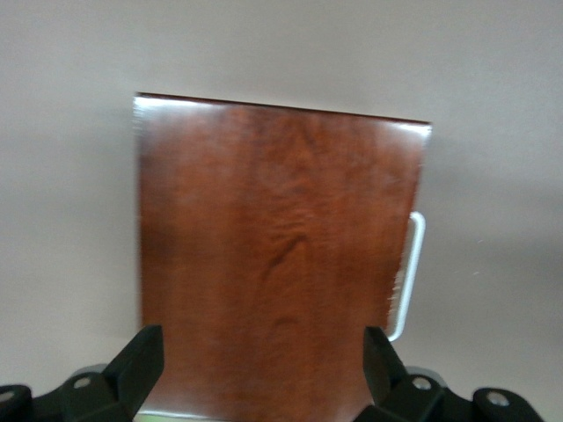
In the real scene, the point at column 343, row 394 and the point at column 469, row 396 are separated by 39.4 centimeters, point to point.
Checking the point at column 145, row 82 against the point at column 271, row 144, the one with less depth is the point at column 271, row 144.
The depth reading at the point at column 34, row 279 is 57.8 centimeters.
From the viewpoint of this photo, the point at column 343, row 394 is 36.9 centimeters away.
